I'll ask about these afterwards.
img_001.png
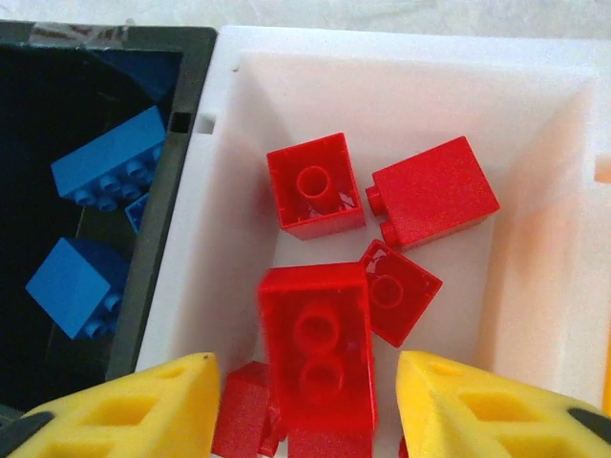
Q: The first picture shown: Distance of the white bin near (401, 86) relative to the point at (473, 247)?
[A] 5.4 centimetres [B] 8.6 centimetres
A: [B] 8.6 centimetres
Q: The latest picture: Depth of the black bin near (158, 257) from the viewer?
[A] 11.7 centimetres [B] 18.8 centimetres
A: [A] 11.7 centimetres
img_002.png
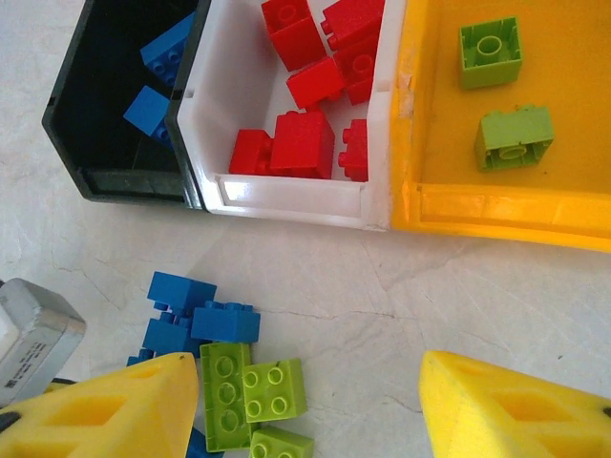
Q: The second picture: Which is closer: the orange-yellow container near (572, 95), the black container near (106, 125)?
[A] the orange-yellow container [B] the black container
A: [A] the orange-yellow container
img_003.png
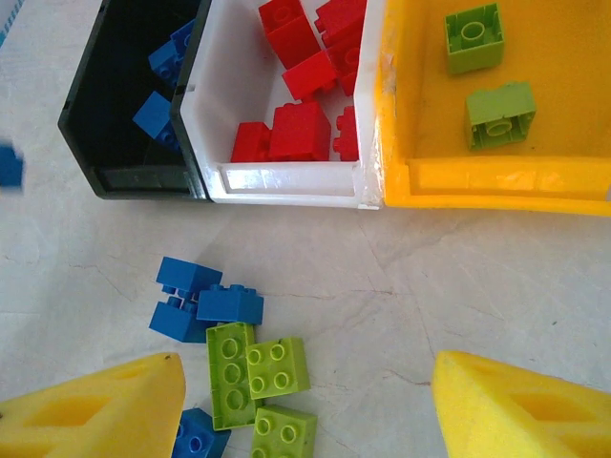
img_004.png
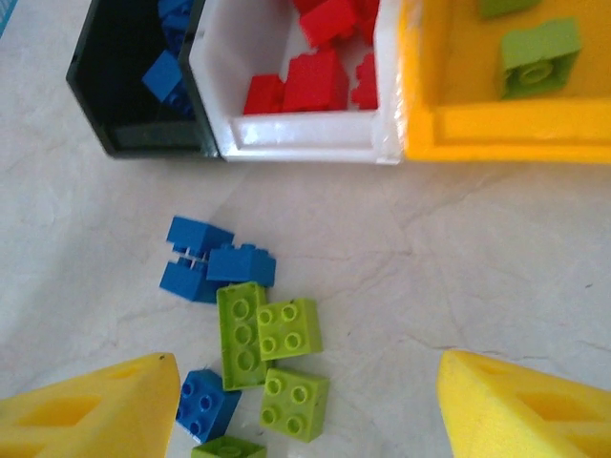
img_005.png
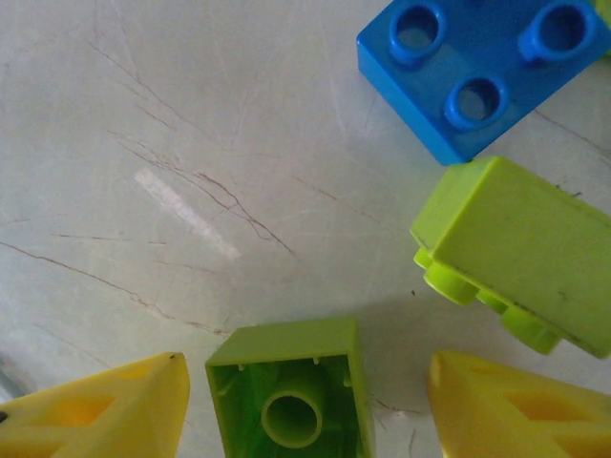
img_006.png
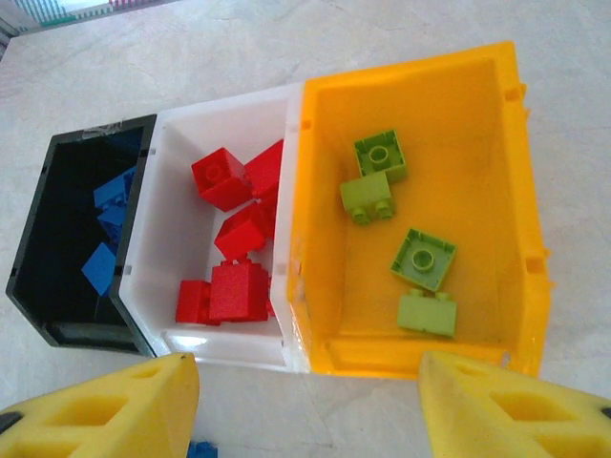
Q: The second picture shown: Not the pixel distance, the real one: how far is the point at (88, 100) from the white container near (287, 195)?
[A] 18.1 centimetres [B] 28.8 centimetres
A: [A] 18.1 centimetres
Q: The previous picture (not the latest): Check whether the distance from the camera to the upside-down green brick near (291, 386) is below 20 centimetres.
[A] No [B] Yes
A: [B] Yes
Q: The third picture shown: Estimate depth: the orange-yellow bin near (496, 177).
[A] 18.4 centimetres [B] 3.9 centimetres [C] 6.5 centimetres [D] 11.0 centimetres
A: [A] 18.4 centimetres
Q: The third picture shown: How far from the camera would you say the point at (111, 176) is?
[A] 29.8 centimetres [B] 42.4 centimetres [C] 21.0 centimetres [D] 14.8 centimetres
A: [A] 29.8 centimetres
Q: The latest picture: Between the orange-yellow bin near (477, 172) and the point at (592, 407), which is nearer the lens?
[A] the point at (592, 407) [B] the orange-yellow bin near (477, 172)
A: [A] the point at (592, 407)
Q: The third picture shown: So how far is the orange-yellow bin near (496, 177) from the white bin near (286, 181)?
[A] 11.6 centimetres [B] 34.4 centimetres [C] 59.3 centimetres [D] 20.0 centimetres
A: [A] 11.6 centimetres
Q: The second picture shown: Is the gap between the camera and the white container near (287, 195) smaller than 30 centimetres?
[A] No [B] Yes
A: [B] Yes
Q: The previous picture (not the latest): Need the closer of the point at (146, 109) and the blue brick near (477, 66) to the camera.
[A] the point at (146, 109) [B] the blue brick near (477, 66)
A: [B] the blue brick near (477, 66)
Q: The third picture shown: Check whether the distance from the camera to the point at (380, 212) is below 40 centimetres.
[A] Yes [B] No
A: [A] Yes
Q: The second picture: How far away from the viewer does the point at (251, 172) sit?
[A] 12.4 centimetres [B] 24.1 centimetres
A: [B] 24.1 centimetres
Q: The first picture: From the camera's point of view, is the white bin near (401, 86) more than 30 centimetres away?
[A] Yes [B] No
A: [B] No
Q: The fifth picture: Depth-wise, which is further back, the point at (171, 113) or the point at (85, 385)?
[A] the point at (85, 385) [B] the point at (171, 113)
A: [B] the point at (171, 113)
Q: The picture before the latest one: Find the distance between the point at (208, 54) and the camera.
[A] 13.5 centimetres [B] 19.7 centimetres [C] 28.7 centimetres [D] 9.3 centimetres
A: [D] 9.3 centimetres
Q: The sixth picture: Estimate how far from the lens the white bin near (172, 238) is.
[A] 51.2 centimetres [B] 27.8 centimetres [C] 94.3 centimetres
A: [B] 27.8 centimetres
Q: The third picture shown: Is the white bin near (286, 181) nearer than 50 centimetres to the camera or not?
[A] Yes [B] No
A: [A] Yes
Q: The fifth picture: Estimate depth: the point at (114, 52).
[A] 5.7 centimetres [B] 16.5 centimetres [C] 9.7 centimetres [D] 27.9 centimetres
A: [C] 9.7 centimetres
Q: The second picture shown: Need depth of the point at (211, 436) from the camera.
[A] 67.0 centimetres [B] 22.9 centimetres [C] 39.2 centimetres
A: [B] 22.9 centimetres
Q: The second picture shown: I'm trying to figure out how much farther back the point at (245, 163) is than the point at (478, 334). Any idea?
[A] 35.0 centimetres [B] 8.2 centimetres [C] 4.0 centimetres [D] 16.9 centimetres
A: [C] 4.0 centimetres
